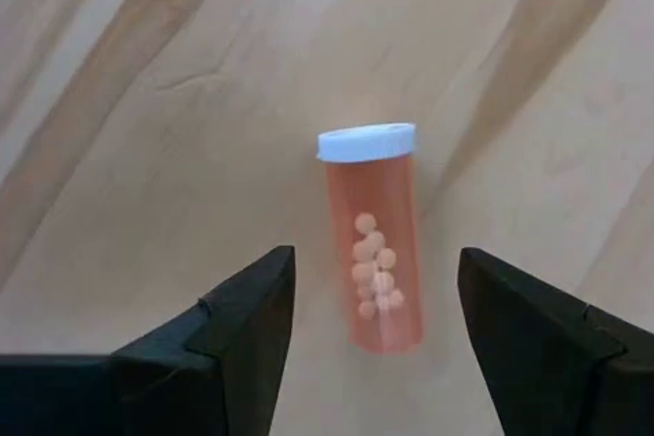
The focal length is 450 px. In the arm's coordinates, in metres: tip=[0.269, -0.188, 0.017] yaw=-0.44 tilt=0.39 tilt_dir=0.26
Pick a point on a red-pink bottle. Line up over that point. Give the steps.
Red-pink bottle: at (374, 260)
Going straight down, the gripper lands at: (367, 256)
Offset right in the image ≈ 0.002 m
Offset up in the image ≈ -0.001 m
Image right, in the arm's axes = (cos(yaw), sin(yaw)) = (cos(-0.44), sin(-0.44)) = (0.905, -0.426)
Image up, in the arm's axes = (-sin(yaw), cos(yaw)) = (0.426, 0.905)
Move = offset right · image right + offset up · image up = 0.002 · (0.905, -0.426) + (-0.001) · (0.426, 0.905) = (0.001, -0.002) m
Target = tip + move = (0.269, -0.188) + (0.001, -0.002) = (0.270, -0.190) m
Length of the move = √(0.001² + (-0.002)²) = 0.002 m
Lined up before the move (within 0.02 m)? 0.002 < 0.02, so yes
